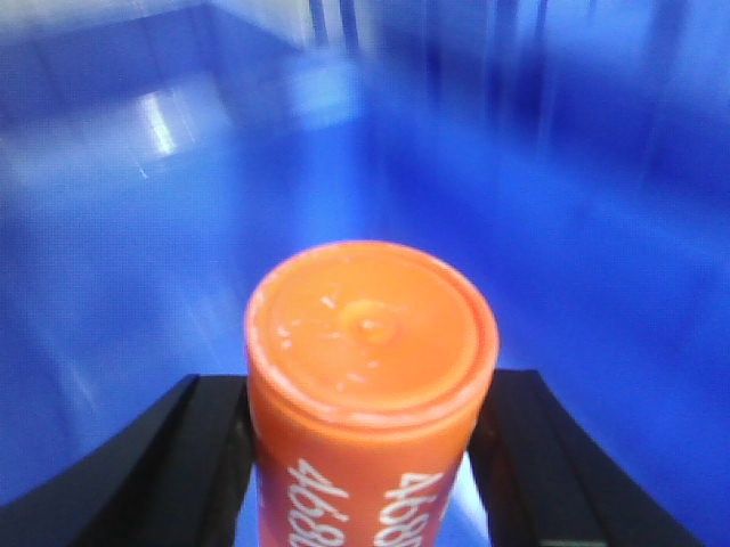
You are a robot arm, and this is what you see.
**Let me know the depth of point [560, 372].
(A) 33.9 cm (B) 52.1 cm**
(A)

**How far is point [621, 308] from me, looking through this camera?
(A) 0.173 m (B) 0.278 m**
(B)

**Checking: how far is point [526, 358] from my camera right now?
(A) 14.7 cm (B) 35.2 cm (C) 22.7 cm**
(B)

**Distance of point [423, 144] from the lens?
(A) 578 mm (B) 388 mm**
(B)

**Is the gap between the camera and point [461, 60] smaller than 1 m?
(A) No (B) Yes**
(B)

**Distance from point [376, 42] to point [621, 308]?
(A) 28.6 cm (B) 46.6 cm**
(B)

